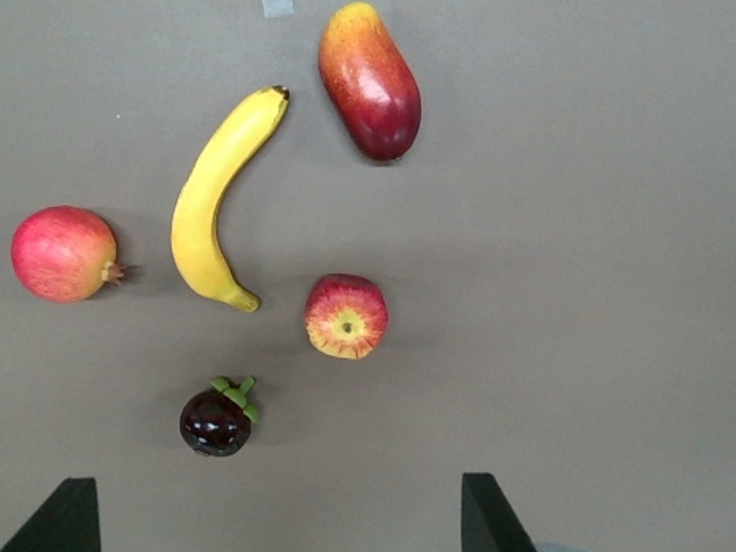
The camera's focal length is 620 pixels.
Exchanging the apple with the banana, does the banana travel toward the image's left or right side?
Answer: Right
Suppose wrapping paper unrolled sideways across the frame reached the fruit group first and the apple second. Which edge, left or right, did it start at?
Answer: Left
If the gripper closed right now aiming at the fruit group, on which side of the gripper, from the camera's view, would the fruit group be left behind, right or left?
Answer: Left
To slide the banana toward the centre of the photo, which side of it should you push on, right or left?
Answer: Left
